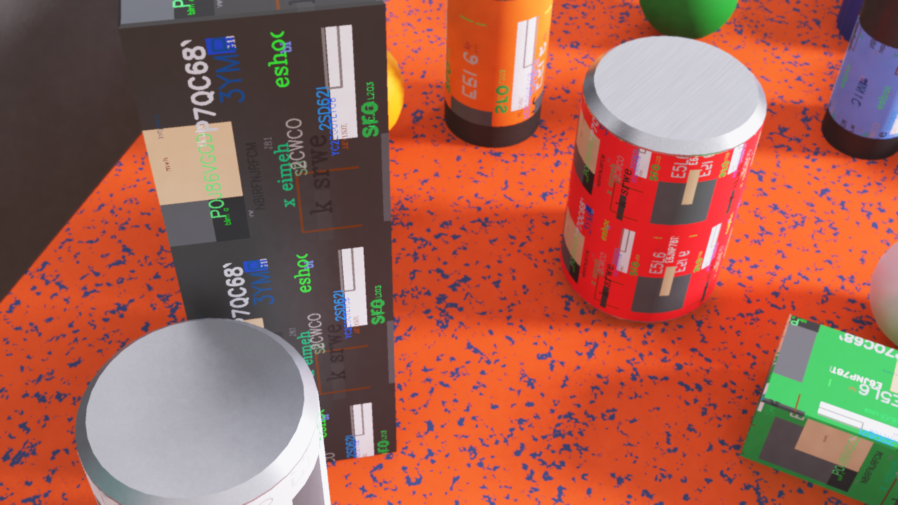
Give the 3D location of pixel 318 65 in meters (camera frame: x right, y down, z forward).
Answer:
(-0.036, -0.052, 0.312)

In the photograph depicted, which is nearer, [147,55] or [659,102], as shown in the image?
[147,55]

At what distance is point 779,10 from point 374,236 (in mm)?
409

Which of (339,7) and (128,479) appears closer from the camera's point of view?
(339,7)

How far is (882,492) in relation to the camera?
0.442 meters

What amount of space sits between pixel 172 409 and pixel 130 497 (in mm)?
30

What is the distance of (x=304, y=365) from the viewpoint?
14.16 inches

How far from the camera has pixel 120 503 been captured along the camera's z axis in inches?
12.83

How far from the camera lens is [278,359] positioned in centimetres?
35.7

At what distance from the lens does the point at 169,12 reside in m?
0.296

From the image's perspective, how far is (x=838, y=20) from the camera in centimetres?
67.1

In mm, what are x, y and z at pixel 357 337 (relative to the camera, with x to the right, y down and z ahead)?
(-33, 30, 403)

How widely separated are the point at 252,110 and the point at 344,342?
113mm

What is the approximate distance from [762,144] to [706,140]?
178 millimetres

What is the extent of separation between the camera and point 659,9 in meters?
0.628

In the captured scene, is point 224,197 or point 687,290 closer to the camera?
point 224,197

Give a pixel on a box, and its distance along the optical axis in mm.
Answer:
(279,183), 342 mm

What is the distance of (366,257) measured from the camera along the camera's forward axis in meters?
0.373
